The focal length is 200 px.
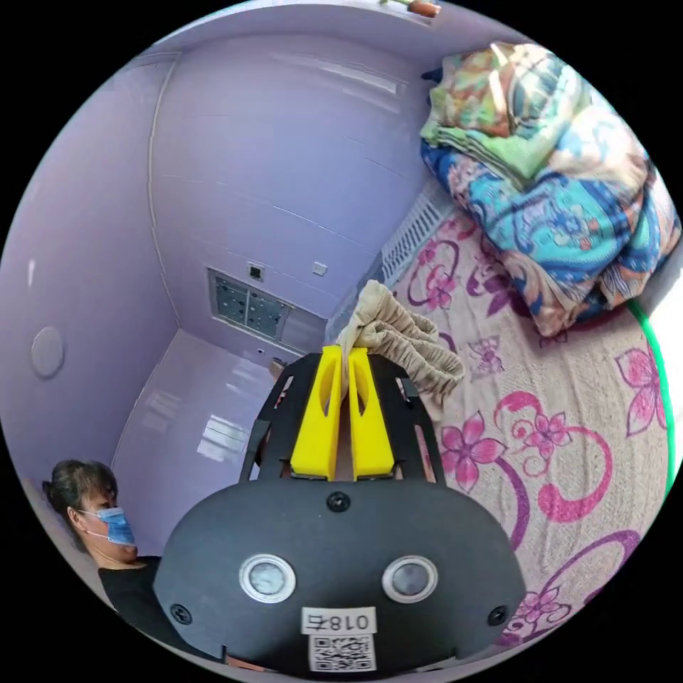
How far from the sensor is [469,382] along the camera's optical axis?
347 millimetres

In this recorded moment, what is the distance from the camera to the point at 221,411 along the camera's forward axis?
104.01 inches

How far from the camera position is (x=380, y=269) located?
1175 millimetres

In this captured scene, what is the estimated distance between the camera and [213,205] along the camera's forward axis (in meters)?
1.187

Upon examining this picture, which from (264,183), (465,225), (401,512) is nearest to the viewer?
(401,512)

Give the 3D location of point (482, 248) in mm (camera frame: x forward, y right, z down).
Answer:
(398, 352, -251)

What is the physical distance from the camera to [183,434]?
2236mm

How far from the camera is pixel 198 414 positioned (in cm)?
247.1

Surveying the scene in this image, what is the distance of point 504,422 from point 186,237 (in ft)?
8.099

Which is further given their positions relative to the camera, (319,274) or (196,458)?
(196,458)

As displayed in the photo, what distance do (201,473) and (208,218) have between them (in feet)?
10.342

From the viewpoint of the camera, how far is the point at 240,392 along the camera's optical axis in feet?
9.499

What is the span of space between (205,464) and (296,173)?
3.489 metres

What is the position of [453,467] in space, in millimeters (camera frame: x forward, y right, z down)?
(287, 197, 213)

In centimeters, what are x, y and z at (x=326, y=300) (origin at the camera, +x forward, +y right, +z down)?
(188.7, -15.7, -45.3)

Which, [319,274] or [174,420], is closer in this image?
[319,274]

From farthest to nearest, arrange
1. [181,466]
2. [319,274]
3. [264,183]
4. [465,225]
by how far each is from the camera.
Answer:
[181,466] > [319,274] > [264,183] > [465,225]

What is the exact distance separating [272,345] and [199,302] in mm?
1178

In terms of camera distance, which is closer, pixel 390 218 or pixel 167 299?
pixel 390 218

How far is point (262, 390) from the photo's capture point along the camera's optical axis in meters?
3.074

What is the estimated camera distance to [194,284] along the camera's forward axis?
6.408ft

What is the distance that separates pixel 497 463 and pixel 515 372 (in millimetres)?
149

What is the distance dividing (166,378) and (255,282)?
7.757ft
